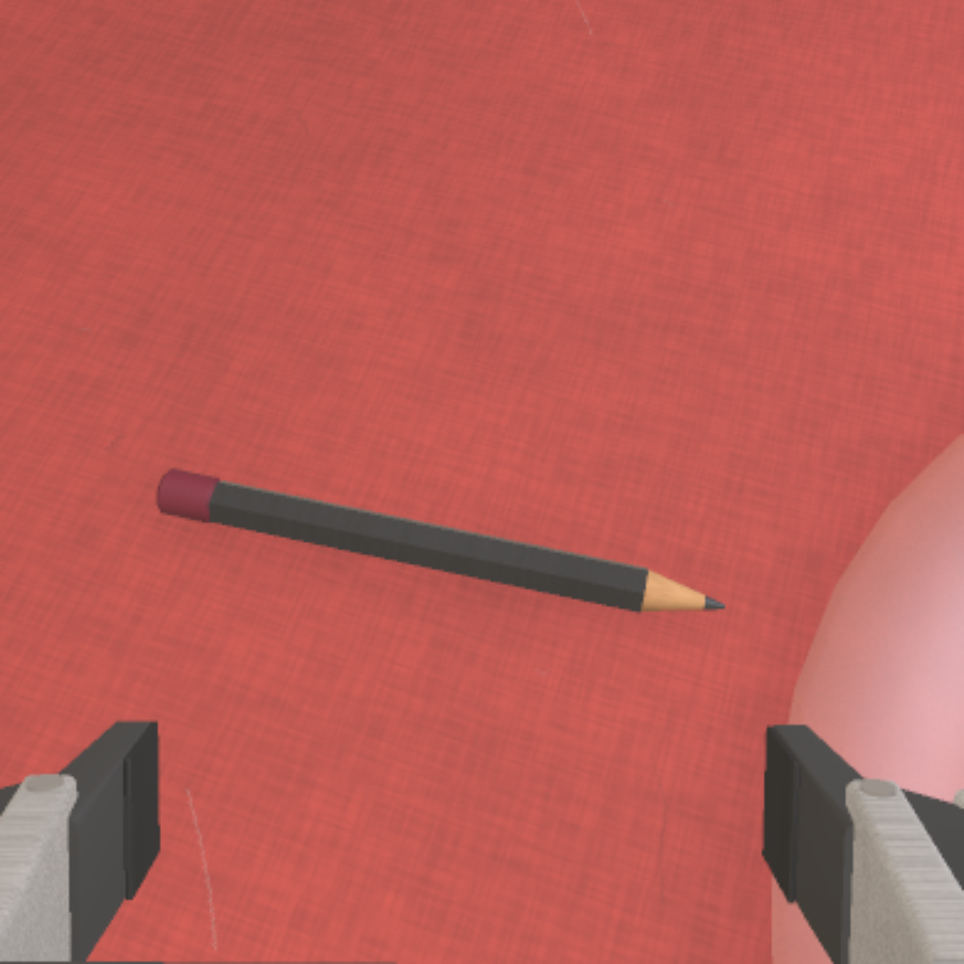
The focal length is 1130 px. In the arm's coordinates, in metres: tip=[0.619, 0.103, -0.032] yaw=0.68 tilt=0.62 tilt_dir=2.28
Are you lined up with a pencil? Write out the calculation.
Pencil: pixel (425, 543)
Spot straight below the gripper: (469, 849)
Offset right in the picture ≈ -0.010 m
Offset up in the picture ≈ 0.061 m
Picture right, in the arm's axes = (cos(yaw), sin(yaw)) = (cos(0.68), sin(0.68)) = (0.778, 0.629)
Picture up, in the arm's axes = (-sin(yaw), cos(yaw)) = (-0.629, 0.778)
Move = offset right × picture right + offset up × picture up = -0.010 × (0.778, 0.629) + 0.061 × (-0.629, 0.778) = (-0.046, 0.041) m
New position = tip + move = (0.619, 0.103) + (-0.046, 0.041) = (0.573, 0.144) m
Distance to move = √((-0.046)² + 0.041²) = 0.062 m
Lined up (within 0.02 m)? 0.062 ≥ 0.02, so no
